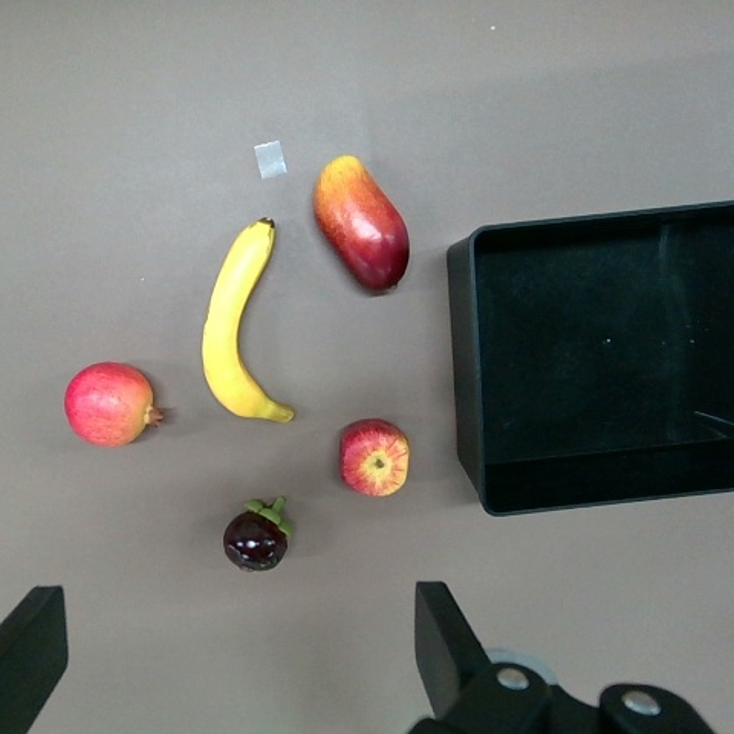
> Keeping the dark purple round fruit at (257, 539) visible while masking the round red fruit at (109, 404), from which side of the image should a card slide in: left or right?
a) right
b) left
b) left
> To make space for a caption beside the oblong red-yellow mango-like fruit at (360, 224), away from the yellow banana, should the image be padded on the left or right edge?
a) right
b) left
a) right
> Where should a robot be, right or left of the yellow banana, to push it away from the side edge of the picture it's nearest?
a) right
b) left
b) left
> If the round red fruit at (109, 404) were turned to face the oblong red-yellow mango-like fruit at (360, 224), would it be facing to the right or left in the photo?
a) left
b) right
b) right
